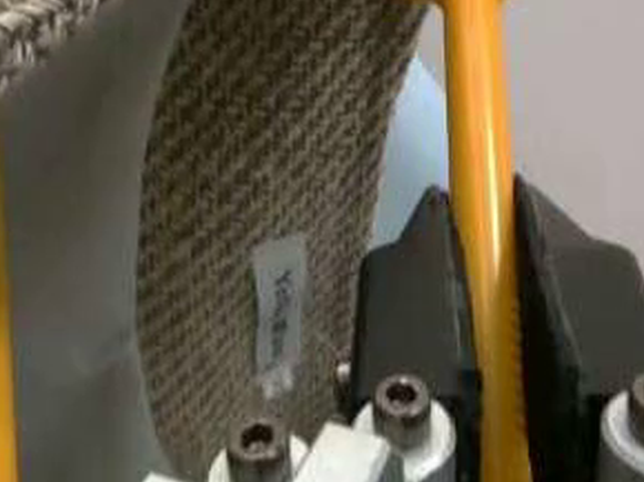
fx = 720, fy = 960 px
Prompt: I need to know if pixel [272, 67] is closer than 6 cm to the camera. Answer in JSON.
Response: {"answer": false}

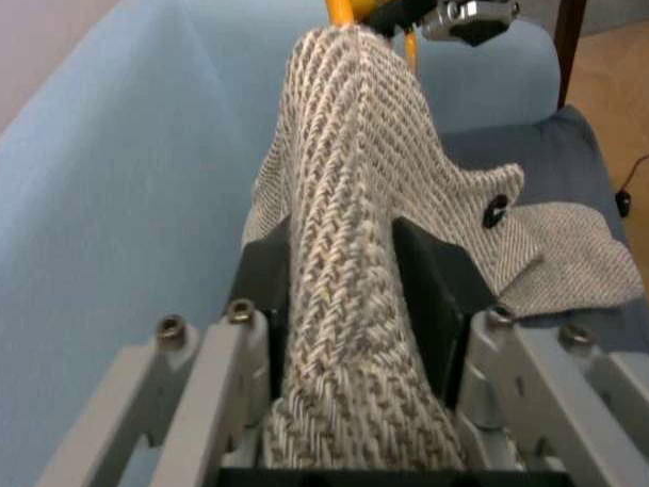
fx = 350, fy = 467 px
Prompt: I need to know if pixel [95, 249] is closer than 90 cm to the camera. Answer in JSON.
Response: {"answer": true}

